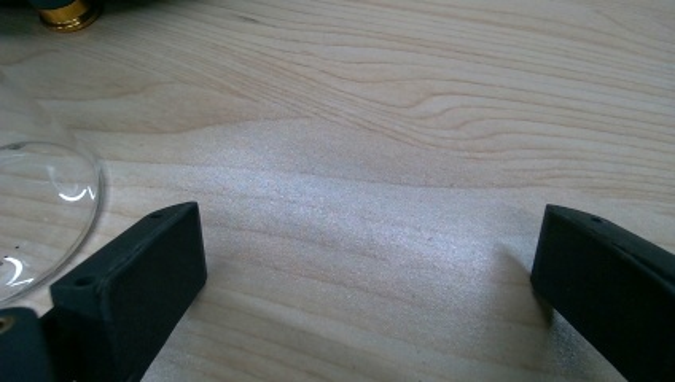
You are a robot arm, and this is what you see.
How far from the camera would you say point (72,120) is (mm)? Maybe 122 mm.
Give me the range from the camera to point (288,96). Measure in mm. Roughly 127 mm.
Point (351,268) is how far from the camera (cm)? Roughly 9.8 cm from the viewpoint.
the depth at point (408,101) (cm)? About 12.7 cm.
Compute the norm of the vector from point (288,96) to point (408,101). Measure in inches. Just about 1.7 in.
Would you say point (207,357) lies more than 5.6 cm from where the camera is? Yes
